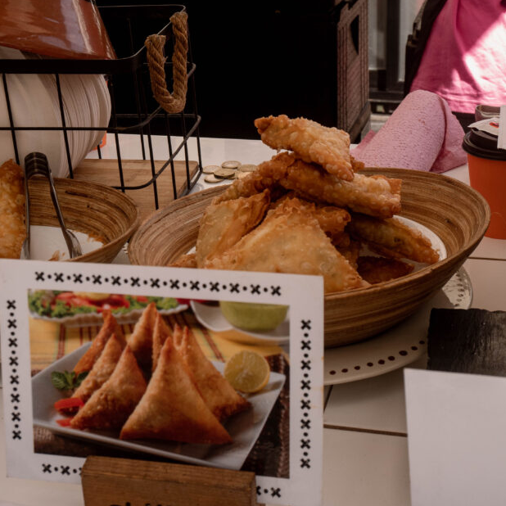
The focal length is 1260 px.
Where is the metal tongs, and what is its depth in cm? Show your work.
Position in the image: (44, 170)
Endpoints: (30, 152), (70, 258)
Size in the image = √((70 − 30)² + (258 − 152)²) = 113 px
Physical size ≈ 9.9 cm
Distance from the camera = focal length × physical size ÷ size in the image = 1260 × 9.9 ÷ 113 = 110.4 cm
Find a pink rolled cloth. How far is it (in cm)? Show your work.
Position in the image: (416, 137)
Endpoints: (351, 152), (462, 126)
Size in the image = √((462 − 351)² + (152 − 126)²) = 114 px
Physical size ≈ 11.9 cm
Distance from the camera = focal length × physical size ÷ size in the image = 1260 × 11.9 ÷ 114 = 131.5 cm
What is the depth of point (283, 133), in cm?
98.5
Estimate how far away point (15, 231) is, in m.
1.041
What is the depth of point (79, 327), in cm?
80.9
